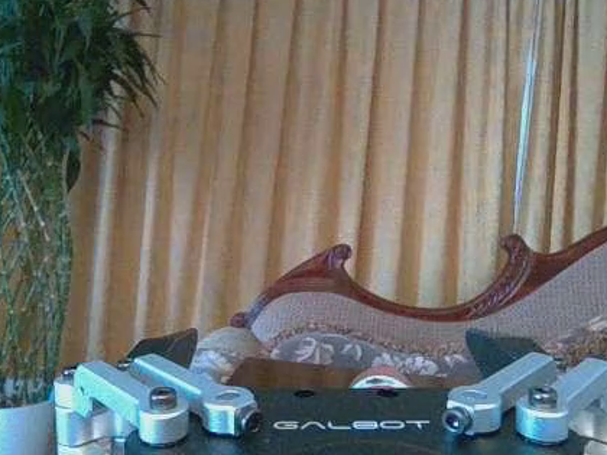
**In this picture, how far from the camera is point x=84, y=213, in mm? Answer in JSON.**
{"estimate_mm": 2463}

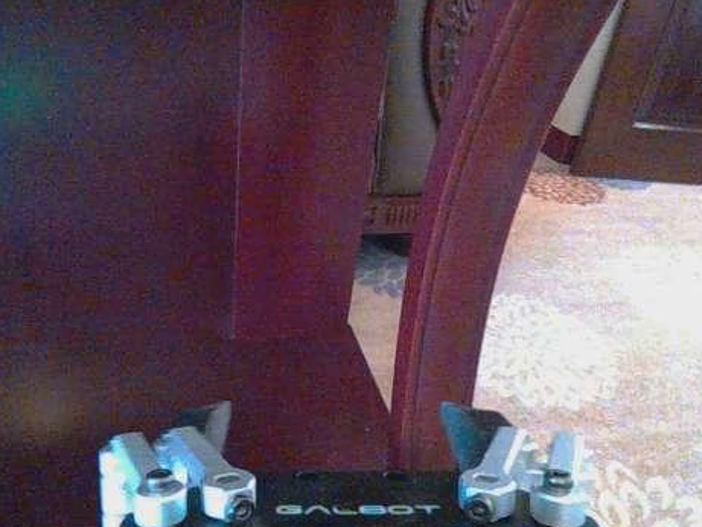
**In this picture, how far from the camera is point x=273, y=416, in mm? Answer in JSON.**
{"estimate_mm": 758}

